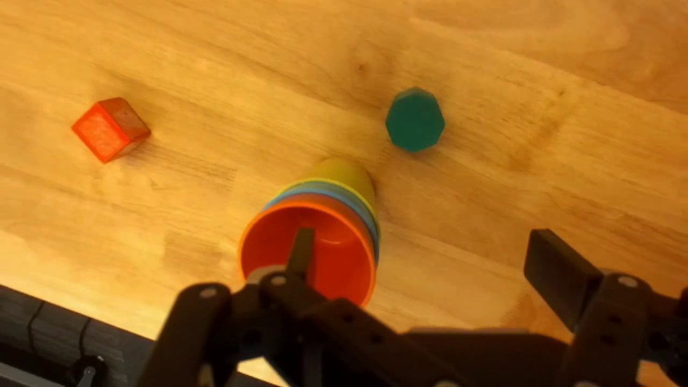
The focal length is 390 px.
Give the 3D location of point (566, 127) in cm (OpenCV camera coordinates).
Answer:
(16.1, -4.9, 28.6)

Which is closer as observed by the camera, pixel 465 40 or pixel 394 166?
pixel 465 40

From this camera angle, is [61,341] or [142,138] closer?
[142,138]

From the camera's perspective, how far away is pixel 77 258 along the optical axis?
1.308ft

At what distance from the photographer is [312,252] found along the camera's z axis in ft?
0.450

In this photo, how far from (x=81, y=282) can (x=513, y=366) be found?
1.483 ft

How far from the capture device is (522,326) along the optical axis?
1.163ft

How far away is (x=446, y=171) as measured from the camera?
1.020ft

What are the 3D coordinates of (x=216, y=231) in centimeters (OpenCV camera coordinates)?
(-11.8, 3.3, 36.3)

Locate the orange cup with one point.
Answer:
[344,261]

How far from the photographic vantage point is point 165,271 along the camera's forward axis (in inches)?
15.27

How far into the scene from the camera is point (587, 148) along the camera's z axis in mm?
289

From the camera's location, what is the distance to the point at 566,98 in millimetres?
279

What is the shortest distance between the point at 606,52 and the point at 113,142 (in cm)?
36.5

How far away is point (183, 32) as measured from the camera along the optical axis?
0.300 metres

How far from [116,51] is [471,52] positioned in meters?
0.273

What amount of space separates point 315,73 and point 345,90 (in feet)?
0.085

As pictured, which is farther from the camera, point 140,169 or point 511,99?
point 140,169
